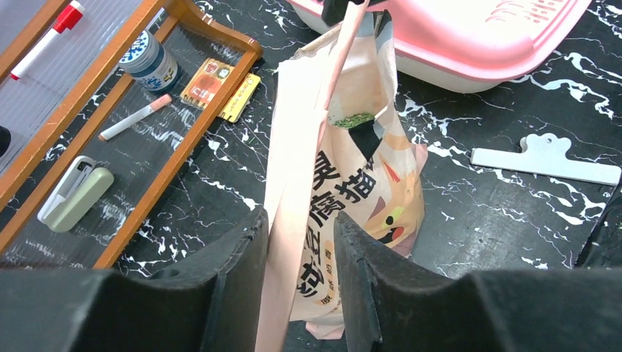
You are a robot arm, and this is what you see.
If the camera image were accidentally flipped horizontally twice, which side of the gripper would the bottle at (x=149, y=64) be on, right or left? left
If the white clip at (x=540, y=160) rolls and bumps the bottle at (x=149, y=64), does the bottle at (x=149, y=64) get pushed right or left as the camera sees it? left
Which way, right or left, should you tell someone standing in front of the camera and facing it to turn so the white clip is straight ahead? left
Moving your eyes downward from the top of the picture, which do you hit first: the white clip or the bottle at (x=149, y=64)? the bottle
